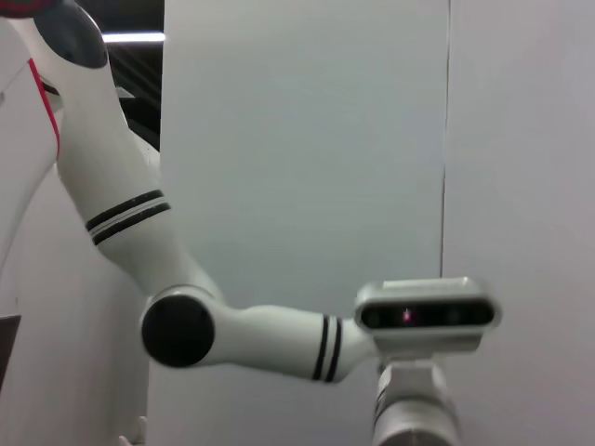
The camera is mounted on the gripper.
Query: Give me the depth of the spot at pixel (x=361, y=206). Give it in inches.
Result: 29.0 in
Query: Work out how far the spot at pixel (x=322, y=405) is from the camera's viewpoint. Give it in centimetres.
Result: 72.8 cm
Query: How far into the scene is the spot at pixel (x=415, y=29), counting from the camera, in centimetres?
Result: 74.5 cm
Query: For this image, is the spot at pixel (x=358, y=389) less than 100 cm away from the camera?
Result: Yep
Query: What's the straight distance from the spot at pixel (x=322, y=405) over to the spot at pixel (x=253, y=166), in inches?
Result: 12.8 in
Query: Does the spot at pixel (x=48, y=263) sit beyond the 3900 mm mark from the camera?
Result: Nope
